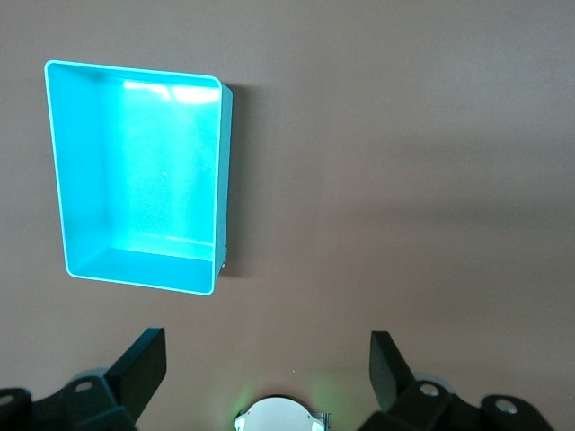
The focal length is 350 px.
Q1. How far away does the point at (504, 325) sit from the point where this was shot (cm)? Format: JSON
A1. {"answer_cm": 63.4}

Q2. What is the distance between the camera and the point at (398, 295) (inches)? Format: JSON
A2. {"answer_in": 24.9}

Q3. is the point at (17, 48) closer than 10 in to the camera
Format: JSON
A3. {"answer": false}

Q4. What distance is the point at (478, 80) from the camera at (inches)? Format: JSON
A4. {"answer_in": 20.3}

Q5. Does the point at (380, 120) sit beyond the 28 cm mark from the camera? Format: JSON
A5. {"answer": true}

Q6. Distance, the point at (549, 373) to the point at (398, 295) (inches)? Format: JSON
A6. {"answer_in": 13.2}

